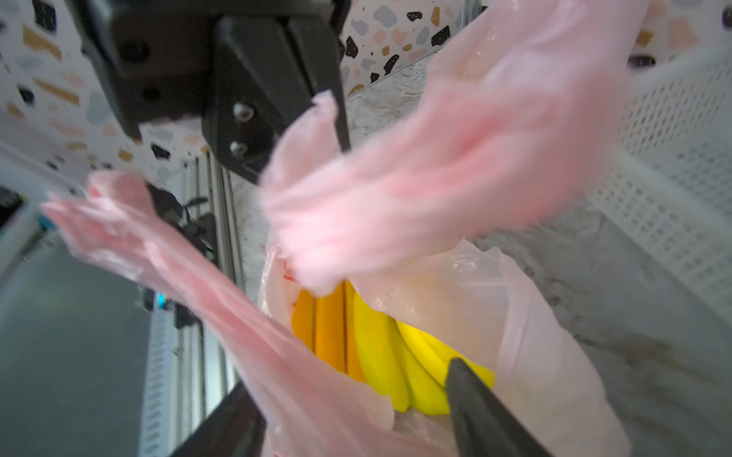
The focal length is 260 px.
If the white basket located at column 664, row 194 were shoved to the left across the picture, would it head toward the middle or the edge? the middle
If the camera turned away from the white basket located at column 664, row 194 by mistake, from which edge of the view would the white basket located at column 664, row 194 leave, left or right? right
